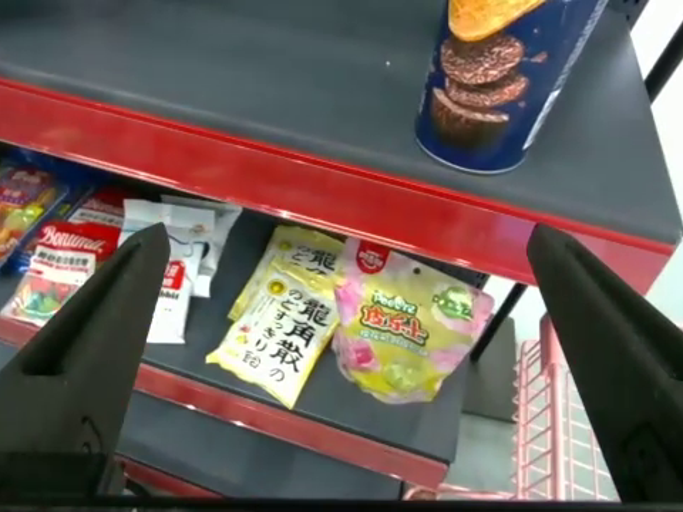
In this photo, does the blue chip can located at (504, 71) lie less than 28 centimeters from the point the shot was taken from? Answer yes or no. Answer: Yes
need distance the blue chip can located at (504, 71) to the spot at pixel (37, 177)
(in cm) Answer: 80.7 centimeters
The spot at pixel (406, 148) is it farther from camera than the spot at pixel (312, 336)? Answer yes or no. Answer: No
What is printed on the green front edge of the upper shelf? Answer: The front edge of the upper shelf is red rather than green, and no printing is visible on it.
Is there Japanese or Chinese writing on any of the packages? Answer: Yes, there is.
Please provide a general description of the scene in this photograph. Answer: The photograph shows a shelving unit with dark surfaces and red front edges, viewed between two black gripper fingers. Several packaged goods, most of them in colourful bags, rest on the shelves. A wire structure is partly visible at the lower right.
